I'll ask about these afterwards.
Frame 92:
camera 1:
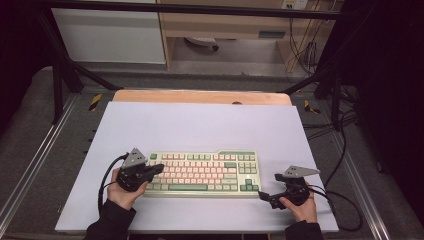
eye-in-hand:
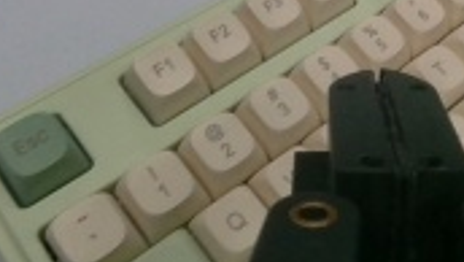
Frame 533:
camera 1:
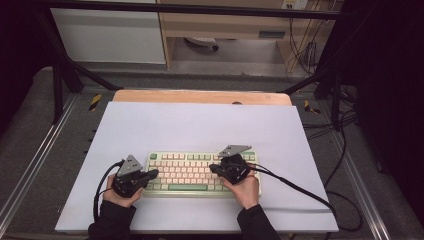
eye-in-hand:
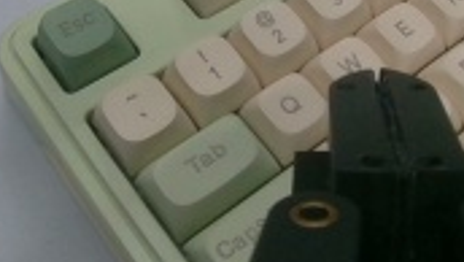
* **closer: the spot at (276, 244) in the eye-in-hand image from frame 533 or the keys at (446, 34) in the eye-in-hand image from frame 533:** the spot at (276, 244) in the eye-in-hand image from frame 533
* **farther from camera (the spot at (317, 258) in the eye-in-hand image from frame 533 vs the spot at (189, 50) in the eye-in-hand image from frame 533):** the spot at (189, 50) in the eye-in-hand image from frame 533
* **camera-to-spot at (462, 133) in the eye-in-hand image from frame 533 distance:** 14 cm
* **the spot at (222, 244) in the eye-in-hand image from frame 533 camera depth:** 12 cm
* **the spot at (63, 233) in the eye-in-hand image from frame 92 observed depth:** 14 cm
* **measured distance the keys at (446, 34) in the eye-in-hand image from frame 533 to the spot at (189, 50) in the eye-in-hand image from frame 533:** 7 cm
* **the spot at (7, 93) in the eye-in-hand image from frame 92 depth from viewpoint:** 20 cm
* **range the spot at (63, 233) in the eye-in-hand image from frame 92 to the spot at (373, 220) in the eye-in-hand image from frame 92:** 9 cm
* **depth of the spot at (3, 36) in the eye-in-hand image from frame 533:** 15 cm
